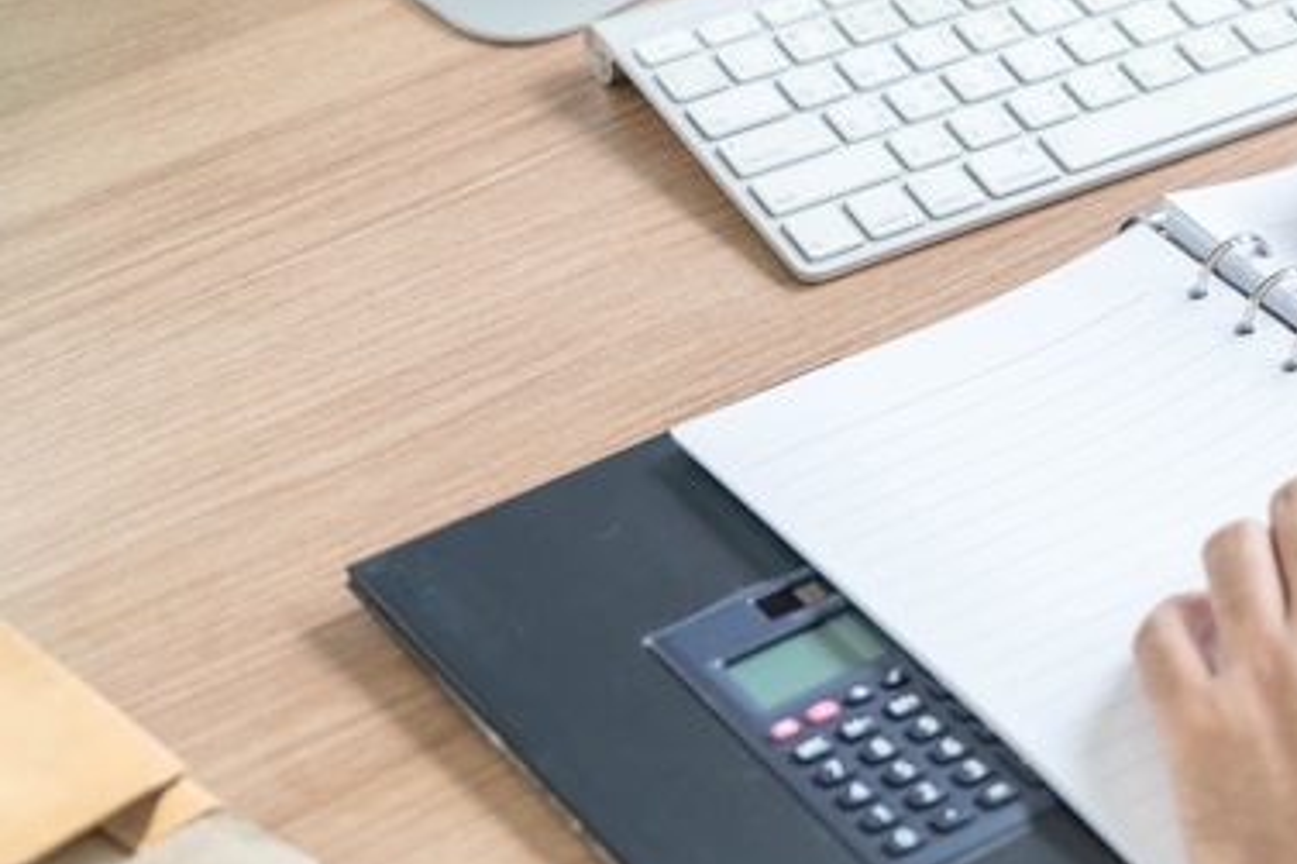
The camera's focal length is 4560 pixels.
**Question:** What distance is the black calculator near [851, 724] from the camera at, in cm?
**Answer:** Around 103.4 centimetres

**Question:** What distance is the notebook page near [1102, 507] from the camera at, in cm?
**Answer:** Around 108.6 centimetres

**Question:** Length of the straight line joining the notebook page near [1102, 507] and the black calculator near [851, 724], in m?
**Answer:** Around 0.090 metres

